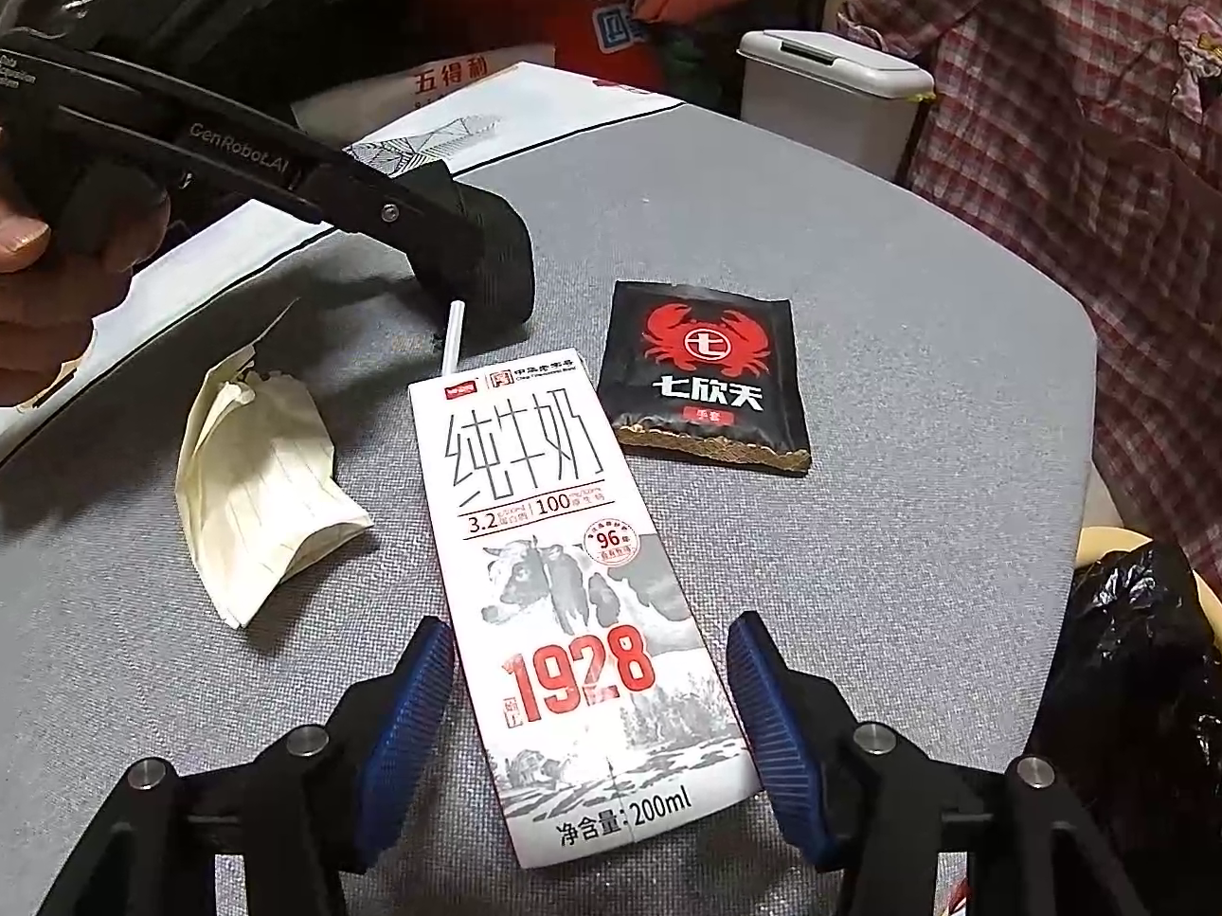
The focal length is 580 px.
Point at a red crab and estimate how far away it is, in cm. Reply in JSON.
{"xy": [703, 368], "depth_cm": 19.8}
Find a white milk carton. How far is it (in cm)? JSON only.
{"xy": [570, 596], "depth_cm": 11.4}
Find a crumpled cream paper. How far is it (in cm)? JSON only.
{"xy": [259, 491], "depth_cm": 15.0}
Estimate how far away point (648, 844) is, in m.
0.117
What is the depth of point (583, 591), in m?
0.115
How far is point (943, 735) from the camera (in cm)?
12.8
